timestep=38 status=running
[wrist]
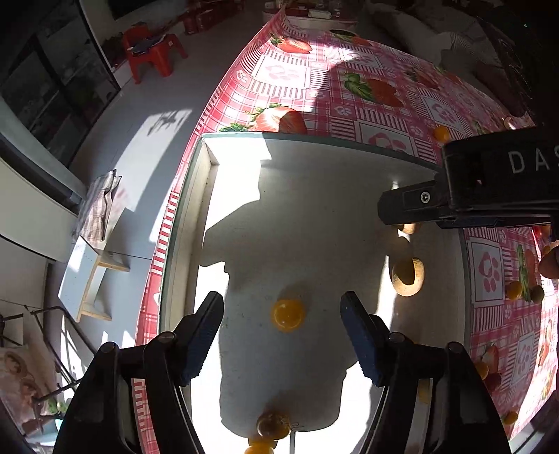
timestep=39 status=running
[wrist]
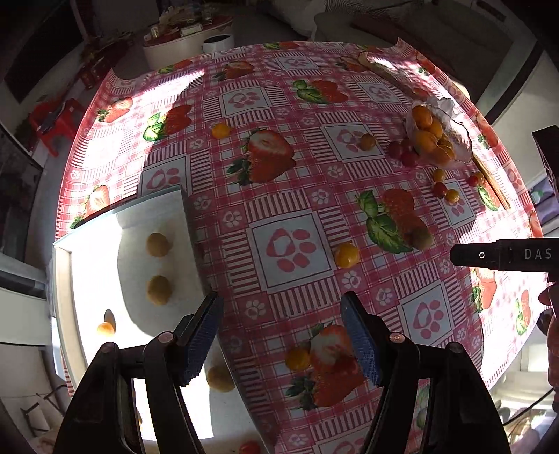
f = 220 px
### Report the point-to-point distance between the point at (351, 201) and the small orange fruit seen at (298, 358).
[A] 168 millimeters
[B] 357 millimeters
[A]

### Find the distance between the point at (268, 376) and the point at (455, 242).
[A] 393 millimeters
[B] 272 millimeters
[B]

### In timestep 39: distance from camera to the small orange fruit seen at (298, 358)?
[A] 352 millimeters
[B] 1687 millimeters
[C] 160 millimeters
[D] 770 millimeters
[C]

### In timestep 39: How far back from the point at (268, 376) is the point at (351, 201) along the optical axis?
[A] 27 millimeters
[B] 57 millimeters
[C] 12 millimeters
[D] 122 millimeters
[B]

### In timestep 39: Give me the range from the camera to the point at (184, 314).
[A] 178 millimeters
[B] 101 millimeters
[A]

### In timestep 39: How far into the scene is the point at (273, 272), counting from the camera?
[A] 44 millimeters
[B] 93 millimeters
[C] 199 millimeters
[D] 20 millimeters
[C]

